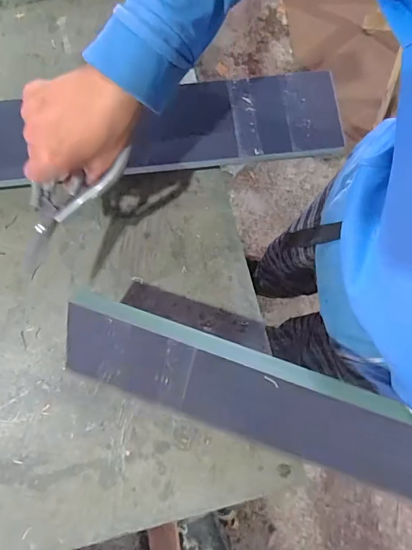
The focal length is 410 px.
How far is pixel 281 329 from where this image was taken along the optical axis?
1111 mm

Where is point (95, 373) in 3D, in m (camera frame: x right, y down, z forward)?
(-0.098, 0.083, 0.380)

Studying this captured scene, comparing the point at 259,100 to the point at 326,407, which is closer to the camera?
the point at 326,407

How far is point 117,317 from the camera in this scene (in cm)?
33.3

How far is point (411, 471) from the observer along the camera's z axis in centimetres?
34.3

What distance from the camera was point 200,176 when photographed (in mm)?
439

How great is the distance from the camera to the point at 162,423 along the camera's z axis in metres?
0.42

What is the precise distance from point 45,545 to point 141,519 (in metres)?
0.09

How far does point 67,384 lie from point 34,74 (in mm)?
348

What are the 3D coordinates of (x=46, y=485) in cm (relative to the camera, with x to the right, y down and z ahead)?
(-14.9, 19.0, 41.1)

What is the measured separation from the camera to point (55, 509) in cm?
40.8

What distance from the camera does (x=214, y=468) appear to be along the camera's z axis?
41.7cm

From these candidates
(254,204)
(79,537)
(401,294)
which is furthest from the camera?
(254,204)

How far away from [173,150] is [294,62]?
1.27m

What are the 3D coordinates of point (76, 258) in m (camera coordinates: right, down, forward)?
(-0.137, -0.021, 0.435)

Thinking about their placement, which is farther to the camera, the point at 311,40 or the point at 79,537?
the point at 311,40

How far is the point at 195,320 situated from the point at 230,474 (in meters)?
0.14

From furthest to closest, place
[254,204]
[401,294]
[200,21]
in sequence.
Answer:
[254,204]
[200,21]
[401,294]

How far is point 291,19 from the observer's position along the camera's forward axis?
1391mm

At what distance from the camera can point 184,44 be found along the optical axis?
285mm

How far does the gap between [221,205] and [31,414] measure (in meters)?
0.28

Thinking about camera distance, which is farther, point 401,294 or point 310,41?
point 310,41

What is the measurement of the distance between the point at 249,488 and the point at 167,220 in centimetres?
26.9
